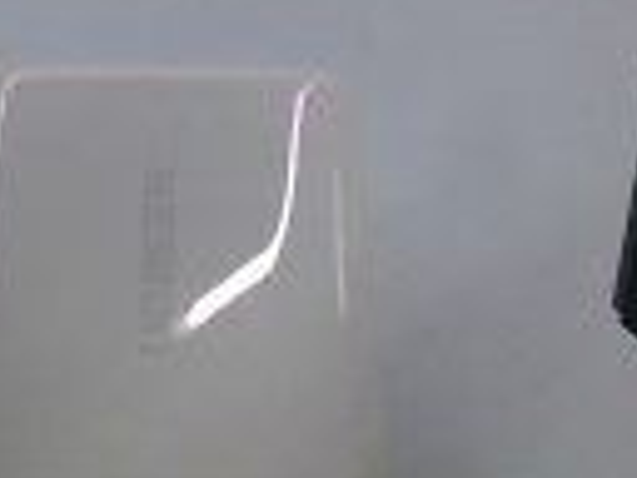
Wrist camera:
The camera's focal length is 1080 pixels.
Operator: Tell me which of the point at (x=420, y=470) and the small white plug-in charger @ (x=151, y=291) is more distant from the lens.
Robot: the point at (x=420, y=470)
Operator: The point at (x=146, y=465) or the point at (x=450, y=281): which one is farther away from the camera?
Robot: the point at (x=450, y=281)
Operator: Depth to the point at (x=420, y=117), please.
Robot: 6.2 inches
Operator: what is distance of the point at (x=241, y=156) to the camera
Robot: 4.7 inches
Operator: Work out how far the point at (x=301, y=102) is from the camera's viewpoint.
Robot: 4.9 inches
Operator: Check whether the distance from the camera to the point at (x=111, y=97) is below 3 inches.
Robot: no
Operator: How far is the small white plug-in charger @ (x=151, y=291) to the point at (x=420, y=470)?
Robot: 1.8 inches
